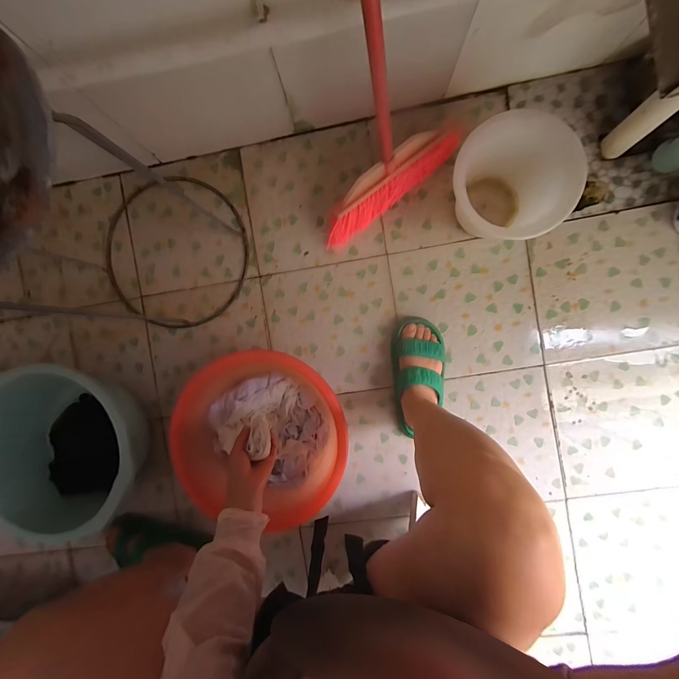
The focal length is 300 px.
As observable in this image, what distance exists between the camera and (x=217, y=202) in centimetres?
71.3

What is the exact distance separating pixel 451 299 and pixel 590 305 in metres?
0.29

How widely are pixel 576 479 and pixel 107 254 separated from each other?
1.21 metres

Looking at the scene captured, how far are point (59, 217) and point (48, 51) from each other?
0.41 m

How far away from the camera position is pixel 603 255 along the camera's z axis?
65.2 cm

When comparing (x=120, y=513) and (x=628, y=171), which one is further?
(x=120, y=513)

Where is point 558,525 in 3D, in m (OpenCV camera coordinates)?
(0.485, 0.412, 0.672)

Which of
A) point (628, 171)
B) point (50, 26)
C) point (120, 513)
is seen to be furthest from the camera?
point (120, 513)

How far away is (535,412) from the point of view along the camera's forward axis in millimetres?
676

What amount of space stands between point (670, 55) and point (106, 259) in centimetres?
99.6

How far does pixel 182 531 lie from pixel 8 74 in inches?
31.83

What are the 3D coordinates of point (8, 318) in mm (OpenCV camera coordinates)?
(-836, -54, 768)

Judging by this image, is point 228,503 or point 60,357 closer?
point 228,503

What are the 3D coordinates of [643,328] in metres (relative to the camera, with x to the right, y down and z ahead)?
(0.643, -0.023, 0.643)

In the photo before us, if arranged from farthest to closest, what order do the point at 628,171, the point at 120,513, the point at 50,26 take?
1. the point at 120,513
2. the point at 628,171
3. the point at 50,26

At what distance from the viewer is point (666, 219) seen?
64.9cm

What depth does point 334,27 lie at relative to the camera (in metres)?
0.47

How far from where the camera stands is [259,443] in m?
0.55

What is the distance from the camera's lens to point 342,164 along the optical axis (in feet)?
2.28

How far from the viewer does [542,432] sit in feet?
2.22

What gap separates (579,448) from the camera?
2.188 ft

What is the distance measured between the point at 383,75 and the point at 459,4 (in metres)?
0.21
